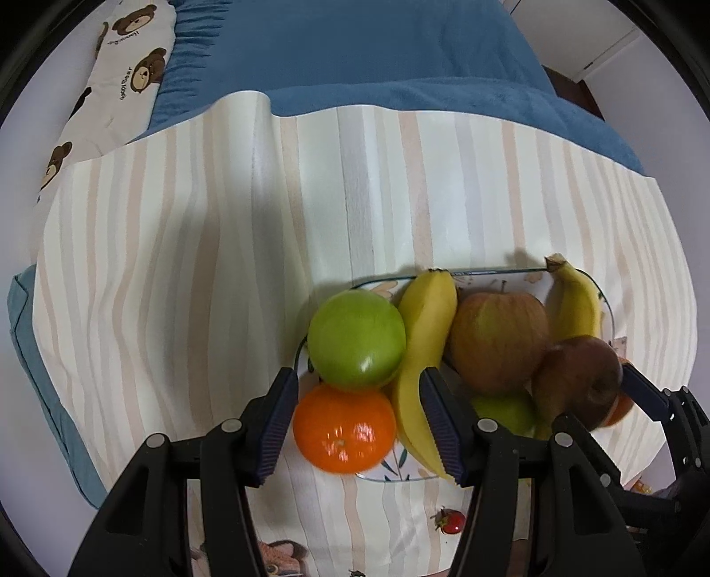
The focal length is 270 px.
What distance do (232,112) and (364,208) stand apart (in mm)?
101

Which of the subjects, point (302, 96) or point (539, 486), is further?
point (302, 96)

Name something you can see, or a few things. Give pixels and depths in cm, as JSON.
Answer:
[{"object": "round orange mandarin", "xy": [344, 428], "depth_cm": 13.7}, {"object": "glossy green apple", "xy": [357, 337], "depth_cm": 12.6}]

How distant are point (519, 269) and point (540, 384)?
0.078m

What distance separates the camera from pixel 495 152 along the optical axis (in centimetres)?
15.8

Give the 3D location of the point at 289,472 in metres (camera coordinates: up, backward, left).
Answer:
(-0.118, -0.157, 0.047)

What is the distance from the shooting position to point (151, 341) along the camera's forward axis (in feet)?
0.457

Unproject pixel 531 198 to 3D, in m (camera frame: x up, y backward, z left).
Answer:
(0.082, -0.168, -0.136)

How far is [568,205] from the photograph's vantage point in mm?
169

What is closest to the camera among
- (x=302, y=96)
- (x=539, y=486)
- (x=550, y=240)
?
(x=539, y=486)

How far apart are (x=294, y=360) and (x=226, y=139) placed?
0.462ft

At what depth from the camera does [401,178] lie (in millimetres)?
159

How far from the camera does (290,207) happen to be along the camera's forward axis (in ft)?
0.505

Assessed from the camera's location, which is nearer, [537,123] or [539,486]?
[539,486]

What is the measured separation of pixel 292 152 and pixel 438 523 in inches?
13.39

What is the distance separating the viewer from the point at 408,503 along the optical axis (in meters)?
0.194

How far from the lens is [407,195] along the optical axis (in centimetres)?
16.3

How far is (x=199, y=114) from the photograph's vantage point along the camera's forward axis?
0.129 m
